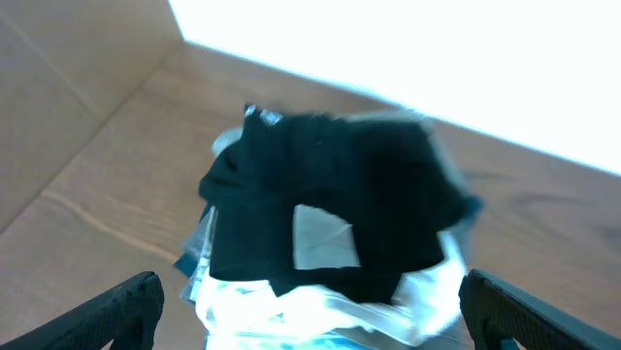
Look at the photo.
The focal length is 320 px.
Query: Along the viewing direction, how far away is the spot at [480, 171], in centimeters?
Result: Approximately 44.7 centimeters.
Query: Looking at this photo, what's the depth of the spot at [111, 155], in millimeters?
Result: 460 millimeters or so.
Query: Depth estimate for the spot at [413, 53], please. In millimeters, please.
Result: Somewhere near 420 millimeters.
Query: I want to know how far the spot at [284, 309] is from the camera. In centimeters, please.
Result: About 26.6 centimeters from the camera.
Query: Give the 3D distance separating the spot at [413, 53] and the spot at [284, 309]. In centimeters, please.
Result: Around 35.4 centimeters.
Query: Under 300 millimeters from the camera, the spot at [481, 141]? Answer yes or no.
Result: no
